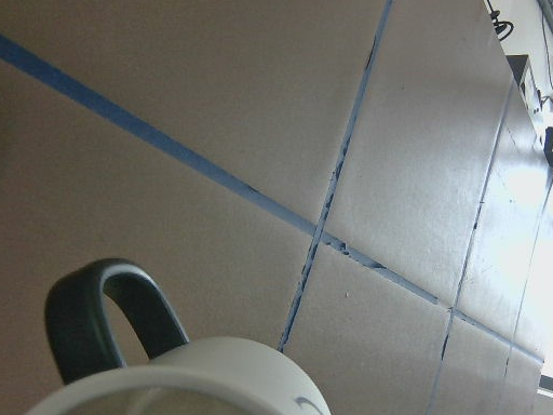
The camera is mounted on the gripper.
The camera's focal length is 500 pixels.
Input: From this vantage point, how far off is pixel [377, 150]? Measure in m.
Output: 0.508 metres
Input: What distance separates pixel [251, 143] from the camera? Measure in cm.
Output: 37.1 centimetres
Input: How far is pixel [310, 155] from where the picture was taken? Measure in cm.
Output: 42.6 centimetres
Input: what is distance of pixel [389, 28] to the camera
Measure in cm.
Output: 49.6 centimetres
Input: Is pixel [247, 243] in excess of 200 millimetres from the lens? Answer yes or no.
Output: Yes
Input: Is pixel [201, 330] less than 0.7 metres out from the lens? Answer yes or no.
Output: Yes
